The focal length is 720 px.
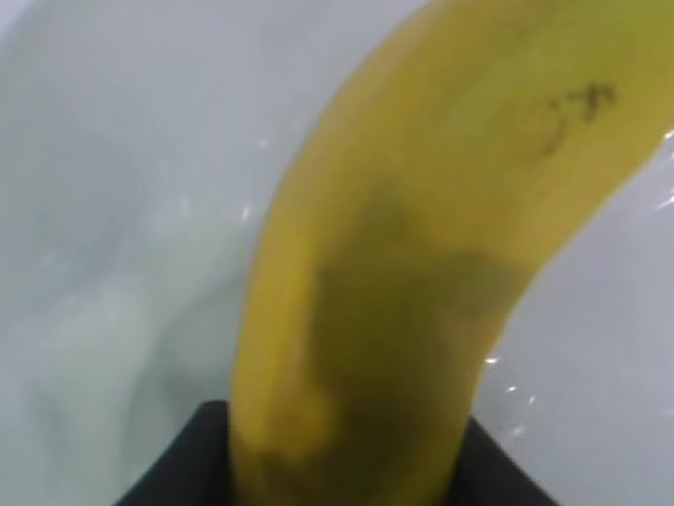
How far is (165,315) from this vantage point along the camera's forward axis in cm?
16.6

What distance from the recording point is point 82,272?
0.522 ft

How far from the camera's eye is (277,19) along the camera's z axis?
6.81 inches

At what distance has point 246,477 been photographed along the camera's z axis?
95mm

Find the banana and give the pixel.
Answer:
[436, 275]

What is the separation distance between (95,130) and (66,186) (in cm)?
1.4

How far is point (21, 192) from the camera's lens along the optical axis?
6.18 inches

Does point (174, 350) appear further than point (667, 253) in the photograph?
No

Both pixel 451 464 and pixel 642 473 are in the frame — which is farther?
pixel 642 473

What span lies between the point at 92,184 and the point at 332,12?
71 millimetres

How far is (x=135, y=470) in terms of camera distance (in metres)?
0.165

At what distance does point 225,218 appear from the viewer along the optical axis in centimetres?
16.9

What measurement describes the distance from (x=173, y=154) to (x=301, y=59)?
3.9 cm

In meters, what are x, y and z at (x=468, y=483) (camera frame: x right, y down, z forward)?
(0.017, 0.029, 0.092)

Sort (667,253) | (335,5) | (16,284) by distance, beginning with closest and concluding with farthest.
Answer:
(16,284), (335,5), (667,253)

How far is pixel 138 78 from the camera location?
16.2 cm

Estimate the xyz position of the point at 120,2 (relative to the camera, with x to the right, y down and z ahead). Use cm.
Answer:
(-4.9, -5.7, 16.5)

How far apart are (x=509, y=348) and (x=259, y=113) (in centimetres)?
9.4
